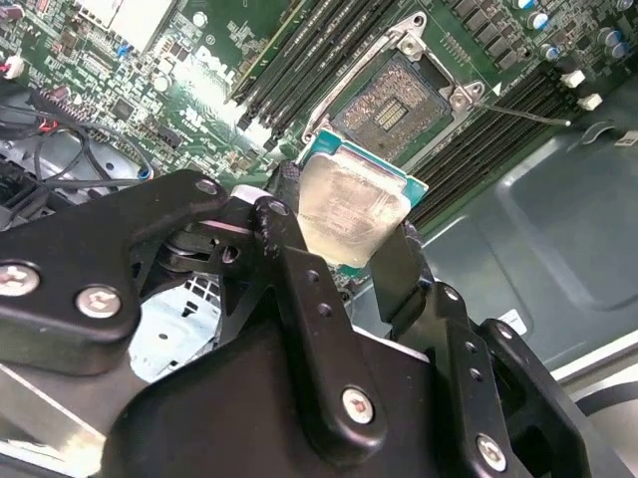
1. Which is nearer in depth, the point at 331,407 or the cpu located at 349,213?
the point at 331,407
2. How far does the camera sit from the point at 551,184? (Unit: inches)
approx. 9.7 inches
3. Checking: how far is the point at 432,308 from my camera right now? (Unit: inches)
approx. 4.4 inches
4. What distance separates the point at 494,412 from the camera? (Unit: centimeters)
approx. 7.6 centimeters
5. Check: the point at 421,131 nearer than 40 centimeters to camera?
yep
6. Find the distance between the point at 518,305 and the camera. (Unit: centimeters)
approx. 21.1 centimeters
